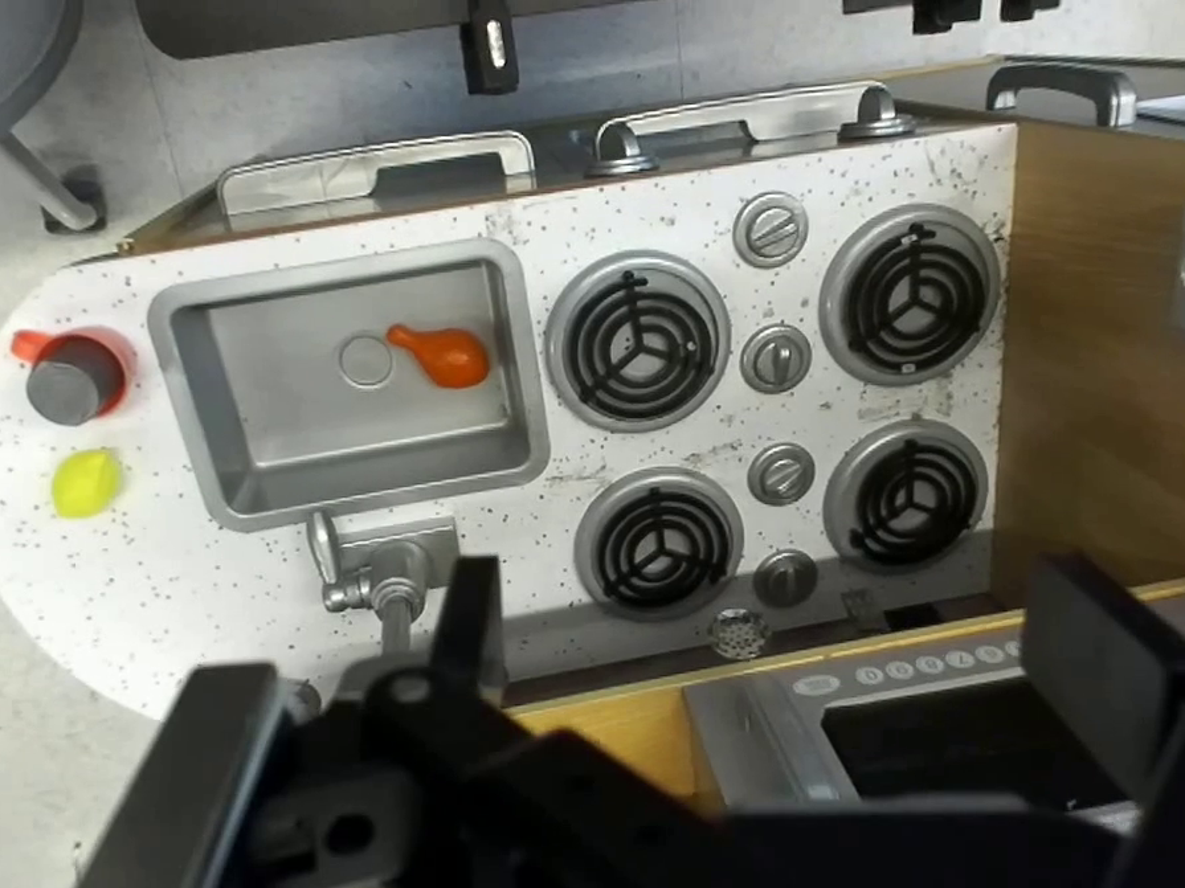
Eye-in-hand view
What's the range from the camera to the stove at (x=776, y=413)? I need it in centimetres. 70.6 centimetres
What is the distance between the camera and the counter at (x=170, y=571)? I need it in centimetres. 73.5 centimetres
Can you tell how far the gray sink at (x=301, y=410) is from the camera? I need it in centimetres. 75.6 centimetres
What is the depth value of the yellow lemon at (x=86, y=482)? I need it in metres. 0.693 metres
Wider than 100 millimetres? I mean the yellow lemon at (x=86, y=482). No
